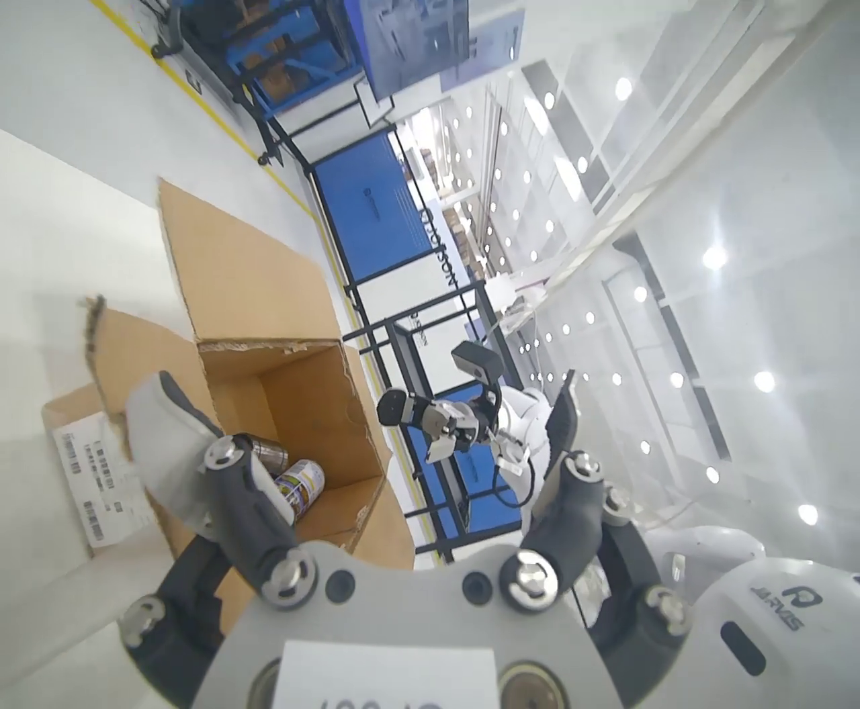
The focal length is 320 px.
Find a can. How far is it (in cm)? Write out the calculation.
Pixel: (303, 483)
Opposite edges: (289, 469), (314, 500)
Size in pixels = √((314 - 289)² + (500 - 469)²) = 40 px
Physical size ≈ 5.7 cm
Depth = focal length × physical size / size in pixels = 320 × 5.7 / 40 = 45.6 cm
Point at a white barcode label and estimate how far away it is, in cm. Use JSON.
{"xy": [109, 493], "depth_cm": 21.8}
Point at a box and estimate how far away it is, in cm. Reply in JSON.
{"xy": [270, 296], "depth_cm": 32.5}
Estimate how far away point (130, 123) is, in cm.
127.8
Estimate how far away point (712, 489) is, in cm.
465.0
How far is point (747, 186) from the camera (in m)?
3.607
